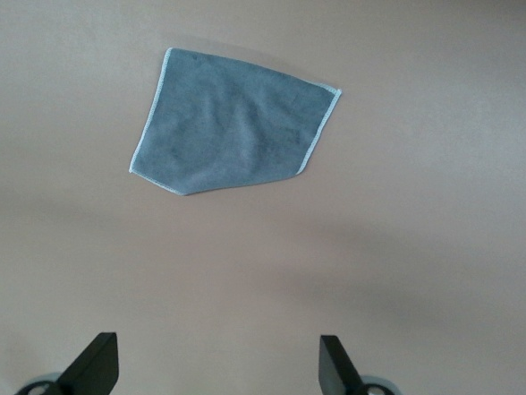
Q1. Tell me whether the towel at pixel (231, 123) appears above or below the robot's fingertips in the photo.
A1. above

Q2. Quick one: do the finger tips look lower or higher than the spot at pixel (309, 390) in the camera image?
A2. higher

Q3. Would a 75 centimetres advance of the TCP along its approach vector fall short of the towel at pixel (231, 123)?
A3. no

